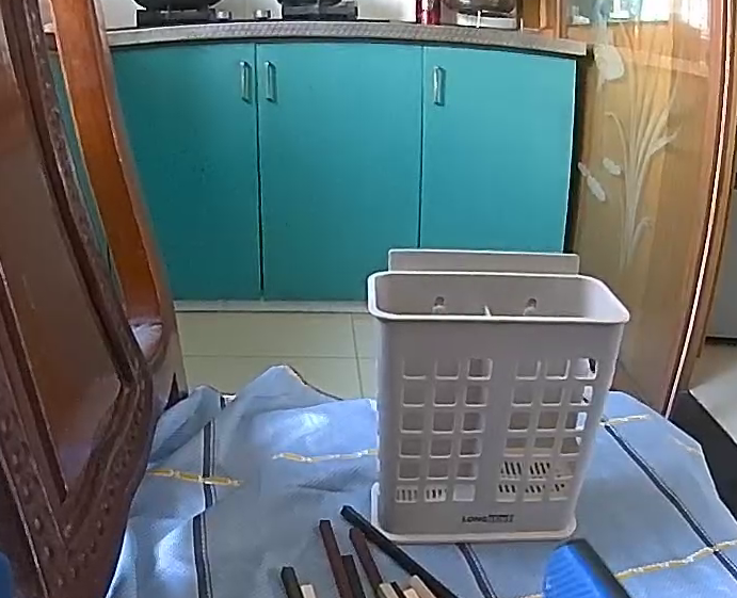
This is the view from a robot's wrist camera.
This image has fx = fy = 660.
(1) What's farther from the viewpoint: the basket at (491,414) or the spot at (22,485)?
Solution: The basket at (491,414)
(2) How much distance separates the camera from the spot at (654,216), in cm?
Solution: Roughly 131.4 cm
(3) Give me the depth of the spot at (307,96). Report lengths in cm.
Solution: Roughly 160.2 cm
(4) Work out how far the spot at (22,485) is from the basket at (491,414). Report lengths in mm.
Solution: Roughly 245 mm
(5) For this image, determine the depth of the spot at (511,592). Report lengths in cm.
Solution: Roughly 34.9 cm
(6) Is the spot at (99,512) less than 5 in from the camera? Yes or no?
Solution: No
